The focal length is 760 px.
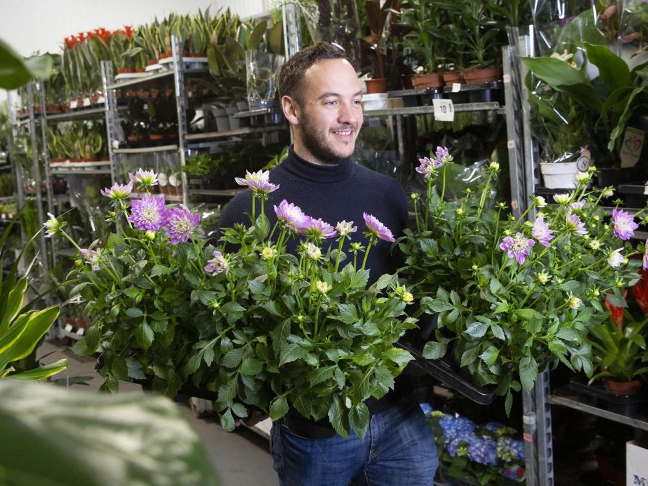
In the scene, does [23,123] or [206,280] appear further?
[23,123]

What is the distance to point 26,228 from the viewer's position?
6.72 metres

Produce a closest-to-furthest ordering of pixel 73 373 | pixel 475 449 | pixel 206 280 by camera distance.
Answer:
pixel 206 280 < pixel 475 449 < pixel 73 373

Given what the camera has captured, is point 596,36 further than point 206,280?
Yes

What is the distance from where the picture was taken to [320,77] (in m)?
2.03

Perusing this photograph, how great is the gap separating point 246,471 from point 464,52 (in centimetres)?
230

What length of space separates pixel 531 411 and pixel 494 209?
703mm

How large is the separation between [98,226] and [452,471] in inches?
148

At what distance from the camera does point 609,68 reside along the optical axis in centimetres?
215

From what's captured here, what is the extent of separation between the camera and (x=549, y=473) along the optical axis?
8.48 feet

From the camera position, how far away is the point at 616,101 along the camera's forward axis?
214cm

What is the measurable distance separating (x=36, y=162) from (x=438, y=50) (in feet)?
15.1

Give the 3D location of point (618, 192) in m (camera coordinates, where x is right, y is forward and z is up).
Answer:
(0.87, 2.23, 0.15)

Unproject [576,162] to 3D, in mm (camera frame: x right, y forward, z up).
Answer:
(773, 2302, 246)

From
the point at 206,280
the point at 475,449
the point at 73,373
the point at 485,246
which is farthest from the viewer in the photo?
the point at 73,373

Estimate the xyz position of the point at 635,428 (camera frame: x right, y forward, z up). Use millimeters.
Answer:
(1108, 2666, -661)

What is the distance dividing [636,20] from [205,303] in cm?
165

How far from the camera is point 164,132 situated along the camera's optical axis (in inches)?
200

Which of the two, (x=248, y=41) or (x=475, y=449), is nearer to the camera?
(x=475, y=449)

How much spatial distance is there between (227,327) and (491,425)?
1858mm

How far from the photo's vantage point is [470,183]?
2584 millimetres

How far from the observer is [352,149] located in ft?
6.70

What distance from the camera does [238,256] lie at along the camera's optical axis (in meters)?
1.35
